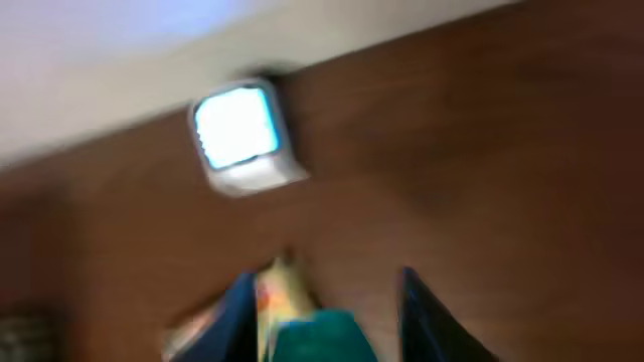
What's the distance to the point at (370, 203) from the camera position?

387 millimetres

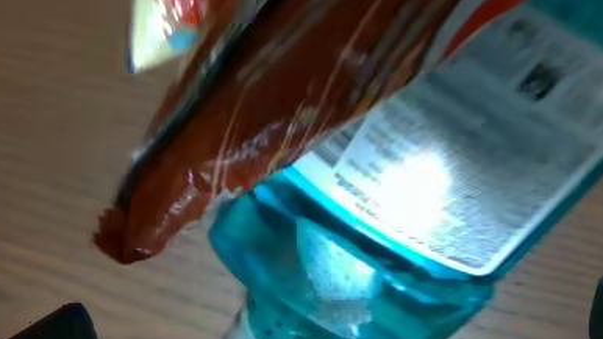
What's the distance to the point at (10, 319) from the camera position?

209 millimetres

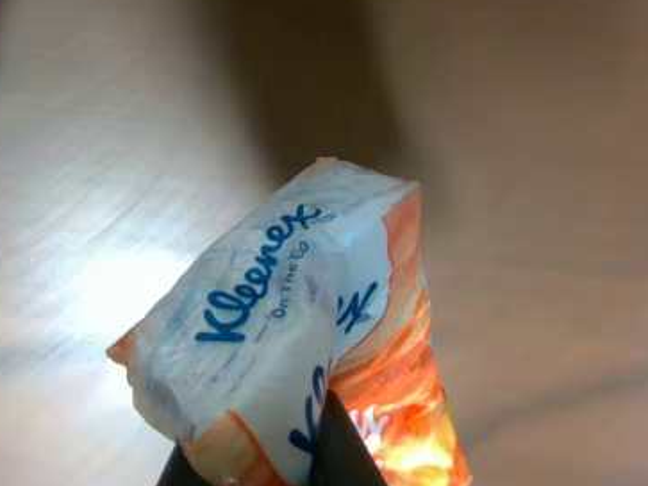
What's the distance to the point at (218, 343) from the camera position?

72 millimetres

